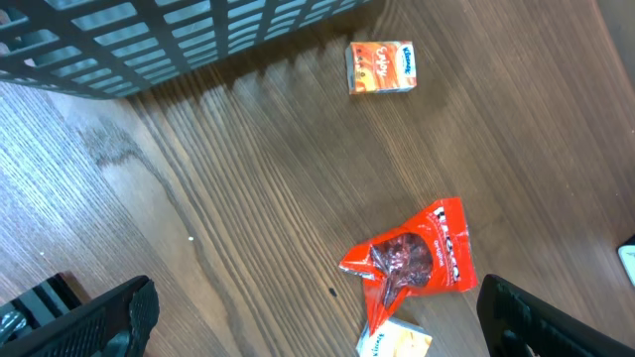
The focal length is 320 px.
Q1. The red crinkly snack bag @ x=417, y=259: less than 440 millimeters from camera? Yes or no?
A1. Yes

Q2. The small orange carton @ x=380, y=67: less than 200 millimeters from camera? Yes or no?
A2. No

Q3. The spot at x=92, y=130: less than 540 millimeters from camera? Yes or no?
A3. Yes

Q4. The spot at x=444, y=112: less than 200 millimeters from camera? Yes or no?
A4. No

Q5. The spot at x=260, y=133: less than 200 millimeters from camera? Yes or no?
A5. No

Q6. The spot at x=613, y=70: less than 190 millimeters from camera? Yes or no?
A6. No

